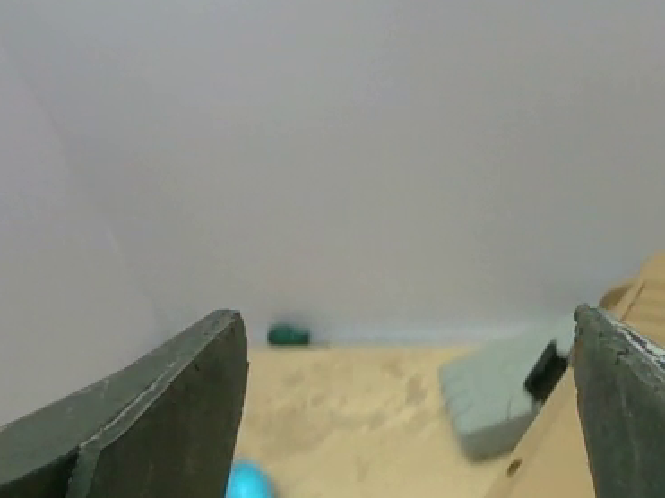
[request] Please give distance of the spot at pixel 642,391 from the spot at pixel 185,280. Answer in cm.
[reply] 105.1
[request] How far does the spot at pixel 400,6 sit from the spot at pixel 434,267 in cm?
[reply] 31.3
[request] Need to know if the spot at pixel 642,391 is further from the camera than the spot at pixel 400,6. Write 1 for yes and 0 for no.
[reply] 0
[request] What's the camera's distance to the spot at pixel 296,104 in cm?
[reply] 86.3
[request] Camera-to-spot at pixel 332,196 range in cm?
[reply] 91.7
